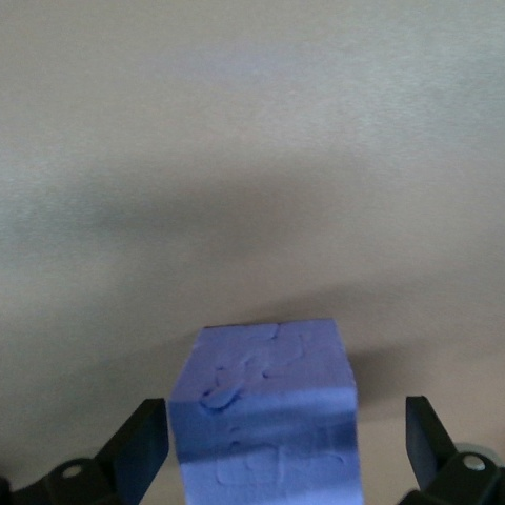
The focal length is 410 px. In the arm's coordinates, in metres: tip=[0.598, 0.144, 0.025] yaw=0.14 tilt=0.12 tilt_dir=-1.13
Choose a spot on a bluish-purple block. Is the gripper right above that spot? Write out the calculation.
Bluish-purple block: pixel (263, 405)
Spot straight below the gripper: (286, 402)
Gap right in the picture ≈ -0.007 m
Gap up in the picture ≈ 0.017 m
Picture right, in the arm's axes = (cos(yaw), sin(yaw)) = (cos(0.14), sin(0.14)) = (0.990, 0.140)
Picture up, in the arm's axes = (-sin(yaw), cos(yaw)) = (-0.140, 0.990)
Move = gap right × picture right + gap up × picture up = -0.007 × (0.990, 0.140) + 0.017 × (-0.140, 0.990) = (-0.009, 0.016) m
Target = tip + move = (0.598, 0.144) + (-0.009, 0.016) = (0.589, 0.160) m
Distance to move = √((-0.009)² + 0.016²) = 0.018 m
Lined up (within 0.02 m)? 0.018 < 0.02, so yes
